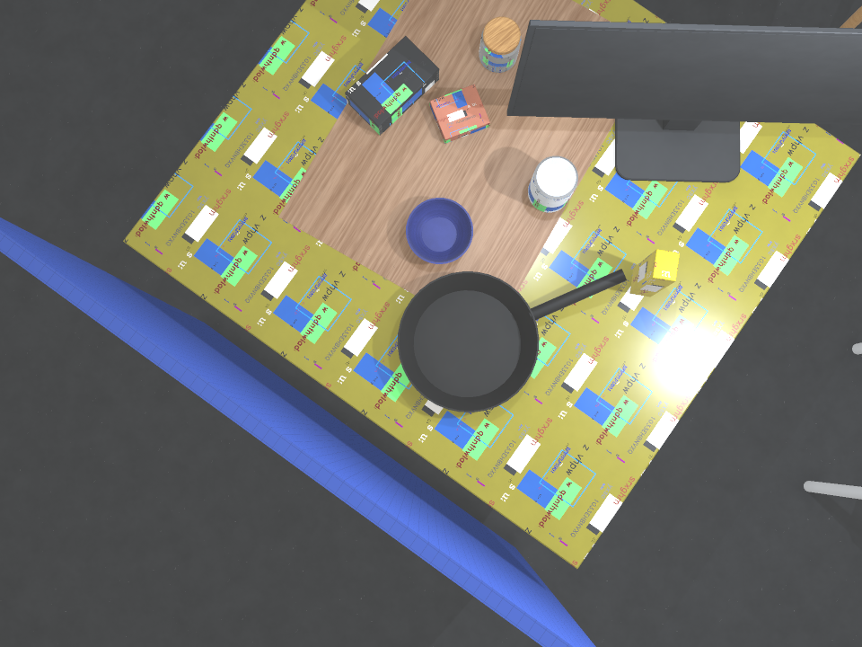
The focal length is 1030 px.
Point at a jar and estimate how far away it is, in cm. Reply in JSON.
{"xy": [499, 44], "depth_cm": 174.3}
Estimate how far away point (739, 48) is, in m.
1.408
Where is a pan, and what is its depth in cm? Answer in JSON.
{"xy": [476, 338], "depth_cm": 178.2}
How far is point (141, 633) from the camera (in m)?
2.591
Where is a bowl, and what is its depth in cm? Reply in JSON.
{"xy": [439, 230], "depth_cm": 180.3}
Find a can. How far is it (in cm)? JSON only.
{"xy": [552, 183], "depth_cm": 170.5}
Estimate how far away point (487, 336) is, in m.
1.783
